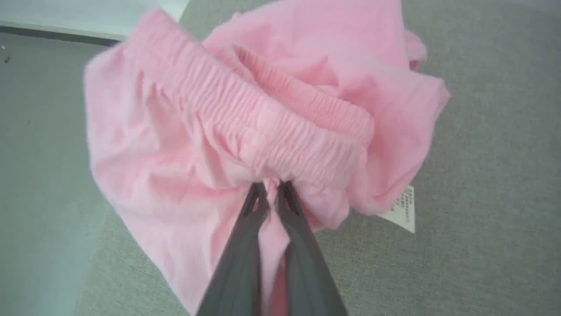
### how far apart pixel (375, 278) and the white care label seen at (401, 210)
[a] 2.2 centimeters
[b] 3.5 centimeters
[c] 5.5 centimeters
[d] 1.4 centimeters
[c]

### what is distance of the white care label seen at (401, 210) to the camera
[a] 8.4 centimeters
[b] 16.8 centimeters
[b]

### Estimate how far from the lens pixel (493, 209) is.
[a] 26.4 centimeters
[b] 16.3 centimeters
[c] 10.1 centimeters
[b]

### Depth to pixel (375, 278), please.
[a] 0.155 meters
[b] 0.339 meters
[a]

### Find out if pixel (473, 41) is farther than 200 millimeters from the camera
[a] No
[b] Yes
[b]

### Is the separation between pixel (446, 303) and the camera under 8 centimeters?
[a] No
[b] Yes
[a]

